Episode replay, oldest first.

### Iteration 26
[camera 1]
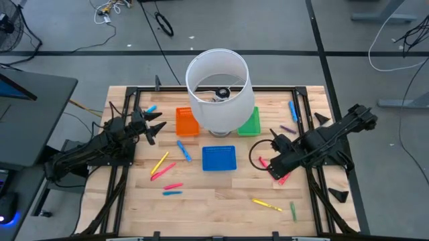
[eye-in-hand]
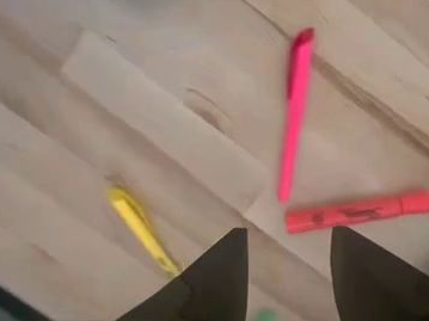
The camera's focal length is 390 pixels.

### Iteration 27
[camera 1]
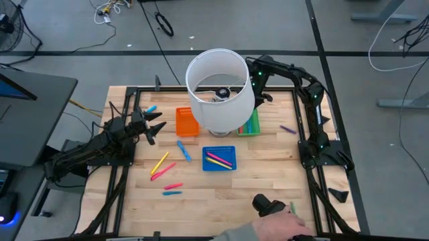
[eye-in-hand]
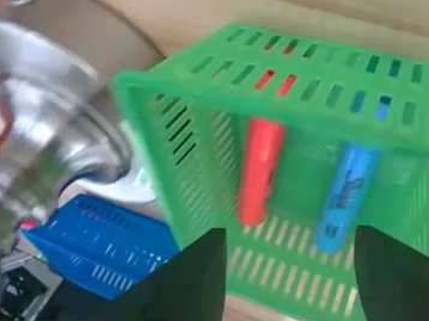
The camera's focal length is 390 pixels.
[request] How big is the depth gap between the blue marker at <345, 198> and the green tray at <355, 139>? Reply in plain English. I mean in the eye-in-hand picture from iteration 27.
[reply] Along the optical axis, the blue marker at <345, 198> is offset behind the green tray at <355, 139> by 3.1 in.
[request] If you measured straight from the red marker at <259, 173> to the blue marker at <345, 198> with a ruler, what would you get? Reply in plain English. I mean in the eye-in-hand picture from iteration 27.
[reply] The red marker at <259, 173> and the blue marker at <345, 198> are 1.6 in apart.
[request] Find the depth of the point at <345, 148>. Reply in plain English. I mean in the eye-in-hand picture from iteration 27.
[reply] The point at <345, 148> is at a depth of 6.2 in.
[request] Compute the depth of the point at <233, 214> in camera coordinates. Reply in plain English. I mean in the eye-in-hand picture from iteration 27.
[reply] The camera sees the point at <233, 214> at a depth of 8.9 in.
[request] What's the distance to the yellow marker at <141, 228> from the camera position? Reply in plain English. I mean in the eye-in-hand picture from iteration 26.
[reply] The yellow marker at <141, 228> lies at roughly 13.2 in from the camera.
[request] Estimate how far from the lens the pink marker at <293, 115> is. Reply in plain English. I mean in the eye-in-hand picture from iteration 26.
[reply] The pink marker at <293, 115> lies at roughly 12.2 in from the camera.
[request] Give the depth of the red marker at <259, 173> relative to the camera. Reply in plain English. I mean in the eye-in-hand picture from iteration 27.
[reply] From where the picture was taken, the red marker at <259, 173> is about 7.2 in away.
